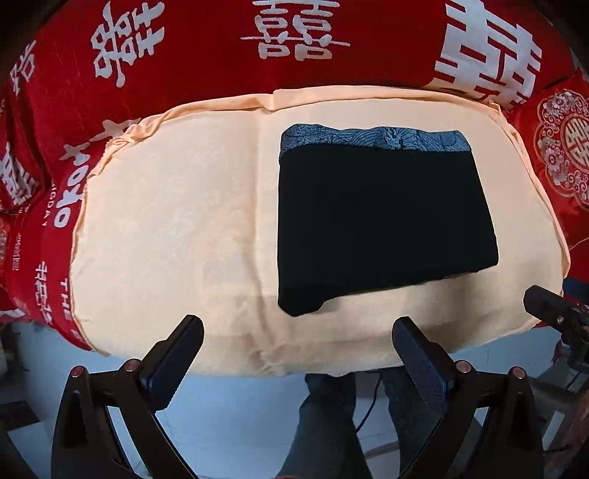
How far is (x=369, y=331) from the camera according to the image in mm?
276

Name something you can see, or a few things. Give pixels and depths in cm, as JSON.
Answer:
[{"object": "pale blue floor", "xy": [239, 413], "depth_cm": 72.3}, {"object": "black pants", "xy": [379, 225], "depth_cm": 21.9}, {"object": "peach cushion", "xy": [177, 228], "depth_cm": 31.1}]

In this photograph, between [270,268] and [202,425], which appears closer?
[270,268]

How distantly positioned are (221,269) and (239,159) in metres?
0.176

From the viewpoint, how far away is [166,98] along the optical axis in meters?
0.325

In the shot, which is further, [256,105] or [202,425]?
[202,425]

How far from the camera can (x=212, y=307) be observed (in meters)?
0.294

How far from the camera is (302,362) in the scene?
29.7cm

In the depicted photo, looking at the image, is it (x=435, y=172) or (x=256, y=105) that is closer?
(x=435, y=172)

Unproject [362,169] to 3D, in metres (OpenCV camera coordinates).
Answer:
(0.071, -0.086, 0.227)

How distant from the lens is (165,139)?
33.6cm

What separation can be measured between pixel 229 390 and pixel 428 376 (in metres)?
0.892

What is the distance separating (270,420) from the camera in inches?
28.11

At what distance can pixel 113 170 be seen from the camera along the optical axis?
332 millimetres

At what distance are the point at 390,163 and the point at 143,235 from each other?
1.203 ft

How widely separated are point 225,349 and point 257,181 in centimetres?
25.3

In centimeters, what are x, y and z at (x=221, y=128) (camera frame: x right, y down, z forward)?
(-13.3, -21.4, 34.5)

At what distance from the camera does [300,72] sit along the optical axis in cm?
32.3
